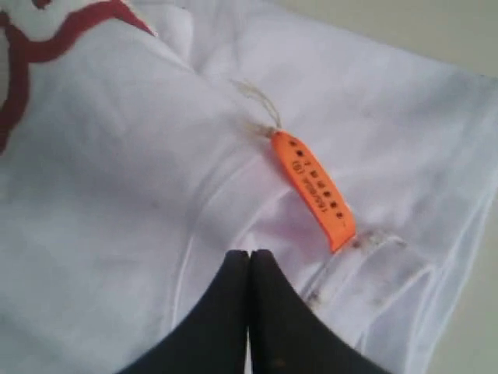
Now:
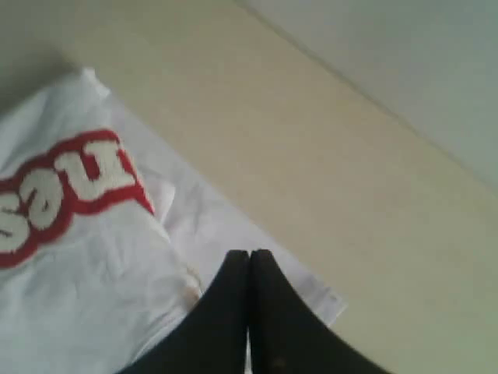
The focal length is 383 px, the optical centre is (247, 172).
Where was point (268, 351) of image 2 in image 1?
on the gripper
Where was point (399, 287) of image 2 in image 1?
out of view
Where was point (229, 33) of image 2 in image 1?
out of view
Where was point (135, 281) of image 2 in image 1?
hidden
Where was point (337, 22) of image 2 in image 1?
out of view
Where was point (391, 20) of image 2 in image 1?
out of view
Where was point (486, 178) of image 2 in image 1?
out of view
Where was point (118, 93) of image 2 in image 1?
out of view
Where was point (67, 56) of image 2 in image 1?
out of view
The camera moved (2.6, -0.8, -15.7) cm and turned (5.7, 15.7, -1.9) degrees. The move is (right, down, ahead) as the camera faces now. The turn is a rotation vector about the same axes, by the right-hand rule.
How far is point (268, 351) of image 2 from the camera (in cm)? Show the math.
Same point in image 1: it moves with the camera, so can't triangulate
Estimated depth ≈ 6.7 cm
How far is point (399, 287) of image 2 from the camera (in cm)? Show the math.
Same point in image 1: out of view, so can't triangulate
Estimated depth ≈ 35.1 cm
